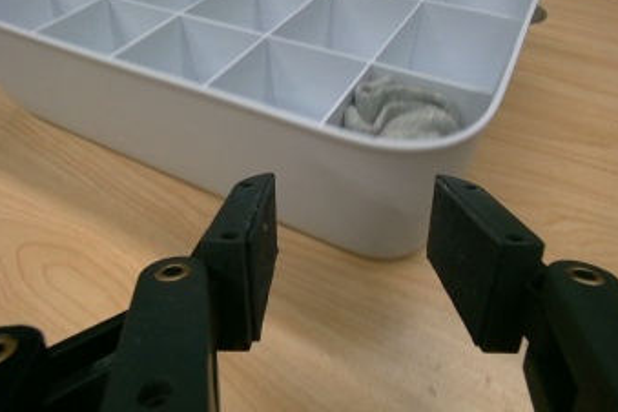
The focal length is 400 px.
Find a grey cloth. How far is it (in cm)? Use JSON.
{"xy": [396, 110], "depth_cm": 18.9}
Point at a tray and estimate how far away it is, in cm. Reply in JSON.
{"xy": [201, 70], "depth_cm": 25.7}
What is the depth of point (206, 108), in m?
0.151
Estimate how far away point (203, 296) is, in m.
0.062
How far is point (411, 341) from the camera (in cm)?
16.2
